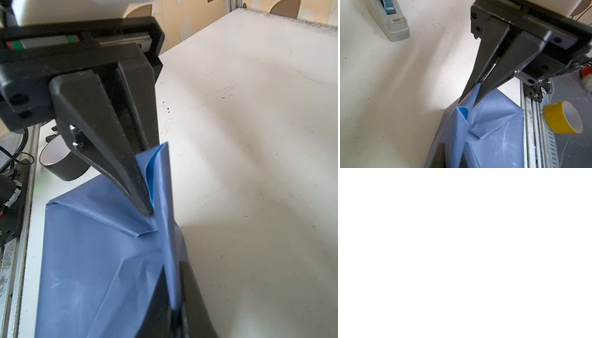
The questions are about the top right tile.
How far left or right of the fingertips is the grey tape dispenser at <387, 15>, in cm? Round it. Number only. Use signs: + is right.
=> -13
fingers to the yellow tape roll at <563, 117> how far
Measure in cm. Round it. Number only.
=> 40
From the wrist camera's point of view, how high or low is the grey tape dispenser at <387, 15> relative to the gripper's aim, in cm? Round it. Number only. Use signs: + is up.
=> +11
What's the distance to the grey tape dispenser at <387, 15> from the camera position, in cm? Round it. Number only.
=> 24
